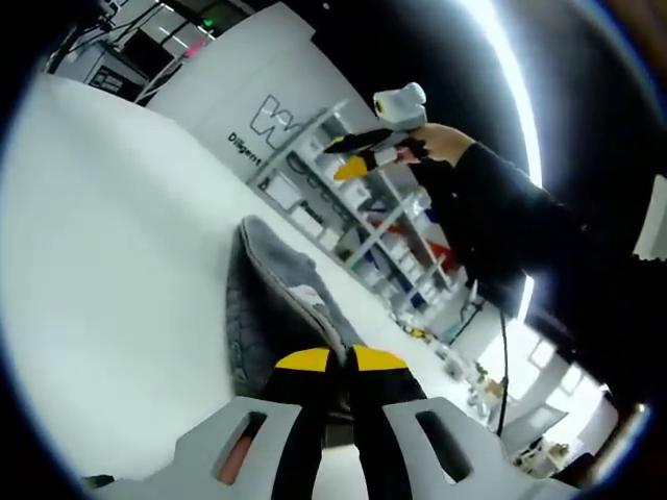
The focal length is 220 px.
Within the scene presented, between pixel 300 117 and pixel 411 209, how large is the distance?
77.19 inches

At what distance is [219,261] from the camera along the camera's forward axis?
0.207 m

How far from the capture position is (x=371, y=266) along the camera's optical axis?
11.063ft

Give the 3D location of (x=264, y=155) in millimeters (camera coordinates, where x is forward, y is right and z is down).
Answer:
(2435, -899, -1146)

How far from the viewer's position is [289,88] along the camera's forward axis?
219.0 cm

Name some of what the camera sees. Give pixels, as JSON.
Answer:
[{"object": "towel", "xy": [274, 302]}]

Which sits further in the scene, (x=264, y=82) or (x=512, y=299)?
(x=512, y=299)

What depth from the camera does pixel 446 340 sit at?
1913mm

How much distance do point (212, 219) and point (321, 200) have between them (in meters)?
2.802

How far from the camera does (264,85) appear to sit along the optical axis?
2.051m

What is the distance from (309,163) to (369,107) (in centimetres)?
154.0

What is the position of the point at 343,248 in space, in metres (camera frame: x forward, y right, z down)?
(3.463, 0.089, -0.014)

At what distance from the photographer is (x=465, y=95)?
1.808m

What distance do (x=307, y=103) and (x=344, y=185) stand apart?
4.110 ft

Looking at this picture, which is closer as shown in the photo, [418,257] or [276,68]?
[276,68]

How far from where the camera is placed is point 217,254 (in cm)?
21.4

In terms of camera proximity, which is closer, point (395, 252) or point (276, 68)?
point (276, 68)

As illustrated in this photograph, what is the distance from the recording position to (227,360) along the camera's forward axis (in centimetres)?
11.0
